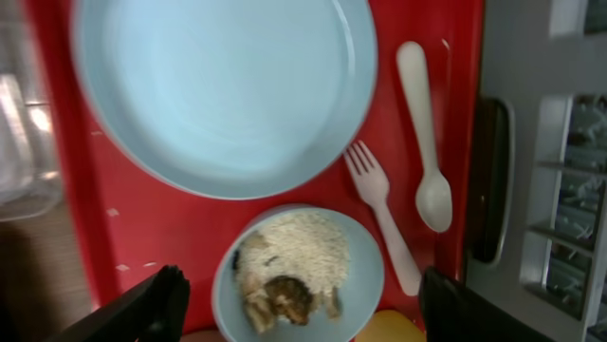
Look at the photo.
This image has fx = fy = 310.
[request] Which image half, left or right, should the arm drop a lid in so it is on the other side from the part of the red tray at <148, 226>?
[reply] right
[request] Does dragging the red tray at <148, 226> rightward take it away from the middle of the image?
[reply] no
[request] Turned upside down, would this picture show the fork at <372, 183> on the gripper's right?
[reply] no
